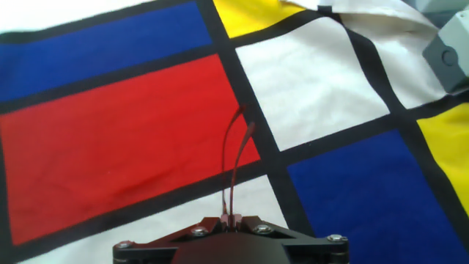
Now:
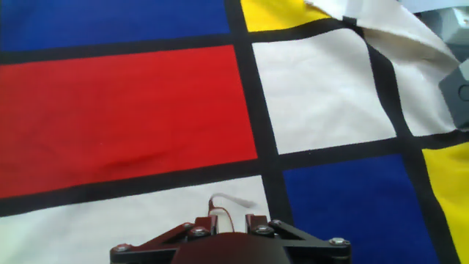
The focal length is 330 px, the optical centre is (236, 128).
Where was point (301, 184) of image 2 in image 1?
[307, 175]
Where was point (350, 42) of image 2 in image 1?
[329, 29]
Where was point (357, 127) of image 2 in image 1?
[351, 111]
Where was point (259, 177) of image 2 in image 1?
[265, 176]
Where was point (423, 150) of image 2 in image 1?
[418, 121]
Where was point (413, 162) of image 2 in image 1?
[411, 134]
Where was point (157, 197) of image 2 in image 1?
[172, 213]
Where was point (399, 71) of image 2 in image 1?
[381, 49]
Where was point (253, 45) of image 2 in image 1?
[237, 49]
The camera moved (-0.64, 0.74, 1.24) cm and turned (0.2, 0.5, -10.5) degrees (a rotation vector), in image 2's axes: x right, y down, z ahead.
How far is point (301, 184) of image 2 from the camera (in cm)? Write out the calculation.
Same point in image 1: (307, 175)
Lens distortion: small
With the camera's turn undone = (307, 175) rotated by (-0.2, -0.5, 10.5) degrees = (294, 188)
Shift in x = 294 − 301 = -7 px, too small to triangulate
Depth ≈ 40.1 cm
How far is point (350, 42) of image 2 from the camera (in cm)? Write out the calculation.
Same point in image 1: (329, 29)
Lens distortion: small
With the camera's turn undone = (329, 29) rotated by (-0.2, -0.5, 10.5) degrees = (342, 49)
Shift in x = 342 − 350 = -8 px, too small to triangulate
Depth ≈ 47.8 cm
